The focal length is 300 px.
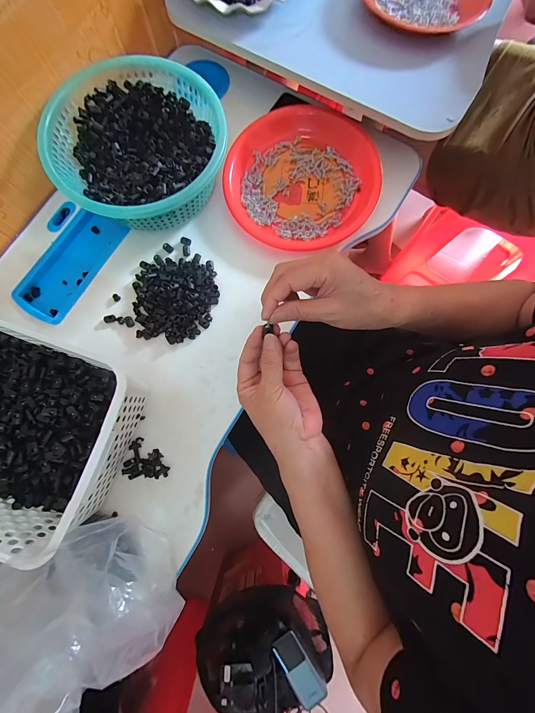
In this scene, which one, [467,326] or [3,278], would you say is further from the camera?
[3,278]

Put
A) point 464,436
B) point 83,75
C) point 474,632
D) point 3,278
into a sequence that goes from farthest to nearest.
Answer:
point 3,278
point 83,75
point 464,436
point 474,632

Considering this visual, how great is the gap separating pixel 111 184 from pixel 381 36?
45.8 cm

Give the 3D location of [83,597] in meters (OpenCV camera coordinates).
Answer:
(-0.180, 0.237, 0.295)

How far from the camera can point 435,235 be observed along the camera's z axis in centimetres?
84.5

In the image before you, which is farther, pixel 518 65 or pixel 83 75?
pixel 518 65

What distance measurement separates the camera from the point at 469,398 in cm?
23.0

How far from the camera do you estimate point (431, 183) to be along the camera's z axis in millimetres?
664

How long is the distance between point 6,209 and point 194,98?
12.96 inches

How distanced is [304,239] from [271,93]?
1.089 ft

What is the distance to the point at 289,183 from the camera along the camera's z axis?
47.0 cm

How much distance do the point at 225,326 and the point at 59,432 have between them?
0.788 ft

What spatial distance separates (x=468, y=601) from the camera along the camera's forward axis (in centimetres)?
16.9

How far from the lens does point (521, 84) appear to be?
0.632 metres

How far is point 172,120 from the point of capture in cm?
46.2

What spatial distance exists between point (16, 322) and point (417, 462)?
0.557 m

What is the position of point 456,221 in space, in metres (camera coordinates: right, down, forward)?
(0.485, -0.347, 0.770)

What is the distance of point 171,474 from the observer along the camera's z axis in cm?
39.9

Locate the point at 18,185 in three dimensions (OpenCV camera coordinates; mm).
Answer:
(-376, -257, 453)

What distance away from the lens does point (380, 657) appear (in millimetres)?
257

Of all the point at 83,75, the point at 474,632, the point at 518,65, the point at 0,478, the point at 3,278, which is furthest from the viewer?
the point at 518,65

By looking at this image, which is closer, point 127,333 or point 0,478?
point 0,478

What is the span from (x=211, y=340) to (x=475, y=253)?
47.87 inches
